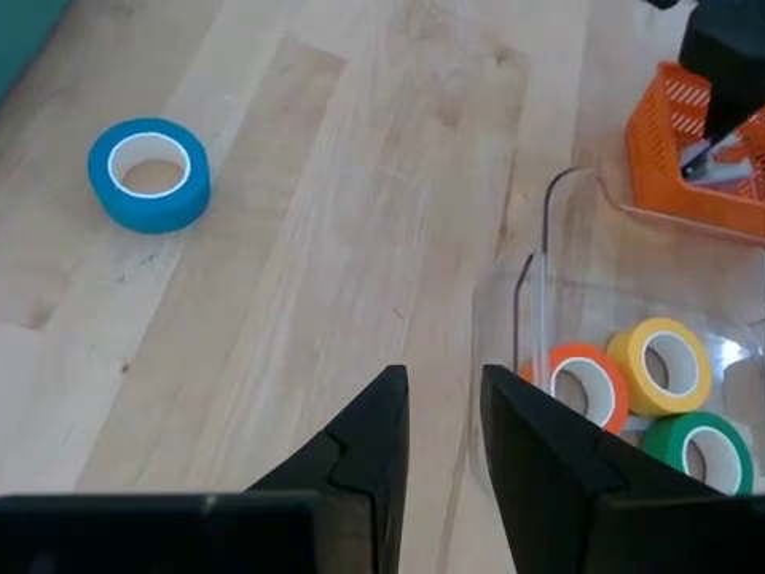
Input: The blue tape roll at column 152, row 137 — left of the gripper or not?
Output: yes
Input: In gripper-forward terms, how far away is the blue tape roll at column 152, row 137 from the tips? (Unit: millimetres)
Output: 209
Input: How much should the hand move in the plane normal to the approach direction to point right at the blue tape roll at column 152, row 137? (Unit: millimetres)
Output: left 150; up 38
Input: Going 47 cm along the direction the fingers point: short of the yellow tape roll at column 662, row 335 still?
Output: no
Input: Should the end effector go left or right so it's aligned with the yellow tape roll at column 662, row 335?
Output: right
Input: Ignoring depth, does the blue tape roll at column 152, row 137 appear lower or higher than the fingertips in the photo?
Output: higher
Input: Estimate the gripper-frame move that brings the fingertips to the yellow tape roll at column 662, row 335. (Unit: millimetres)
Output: right 162; down 84; forward 207
